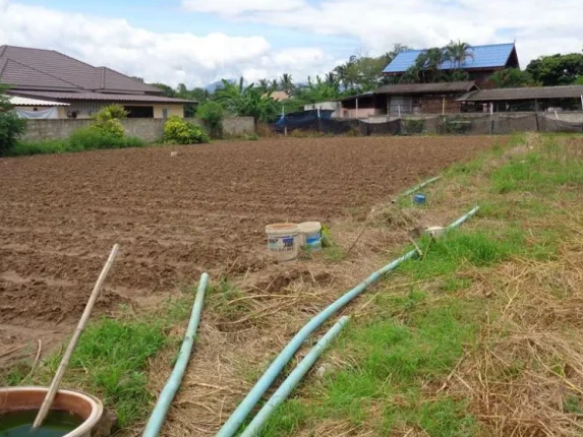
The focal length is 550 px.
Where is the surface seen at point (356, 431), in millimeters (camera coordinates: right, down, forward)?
(294, 956, 2470)

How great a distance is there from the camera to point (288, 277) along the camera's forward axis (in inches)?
175

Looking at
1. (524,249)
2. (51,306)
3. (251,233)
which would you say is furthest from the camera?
(251,233)

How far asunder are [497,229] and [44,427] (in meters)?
4.83

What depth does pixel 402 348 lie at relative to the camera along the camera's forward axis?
10.3 feet

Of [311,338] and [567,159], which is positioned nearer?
[311,338]

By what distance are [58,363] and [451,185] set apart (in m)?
7.47

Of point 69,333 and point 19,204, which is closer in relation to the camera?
point 69,333

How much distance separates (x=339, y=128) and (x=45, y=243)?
78.6ft

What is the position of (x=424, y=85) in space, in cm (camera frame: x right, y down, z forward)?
(893, -889, 3586)

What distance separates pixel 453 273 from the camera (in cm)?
436

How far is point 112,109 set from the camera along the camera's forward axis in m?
22.4

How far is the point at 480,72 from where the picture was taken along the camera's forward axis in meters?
40.5

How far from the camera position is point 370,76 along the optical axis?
49.9 meters

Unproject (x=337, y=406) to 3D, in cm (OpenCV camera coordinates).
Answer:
(22, 91, 266)

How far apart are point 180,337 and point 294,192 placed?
19.5ft

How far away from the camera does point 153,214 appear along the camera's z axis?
7528 millimetres

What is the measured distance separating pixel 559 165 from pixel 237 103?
910 inches

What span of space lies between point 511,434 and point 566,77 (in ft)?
154

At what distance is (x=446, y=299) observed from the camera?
153 inches

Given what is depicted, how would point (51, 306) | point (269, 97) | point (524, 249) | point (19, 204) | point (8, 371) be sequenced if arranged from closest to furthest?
1. point (8, 371)
2. point (51, 306)
3. point (524, 249)
4. point (19, 204)
5. point (269, 97)

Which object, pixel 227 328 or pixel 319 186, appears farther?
pixel 319 186

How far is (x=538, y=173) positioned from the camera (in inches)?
376
